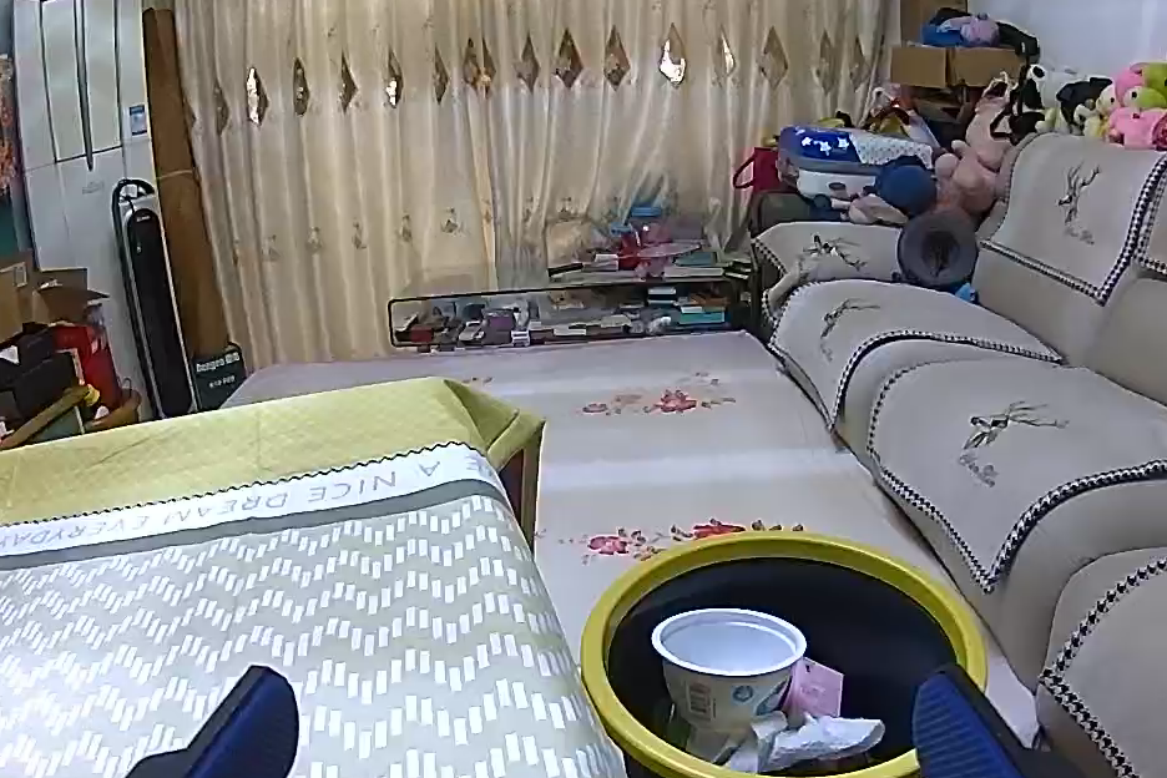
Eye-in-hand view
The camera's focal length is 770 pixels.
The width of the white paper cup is 0.091 m.
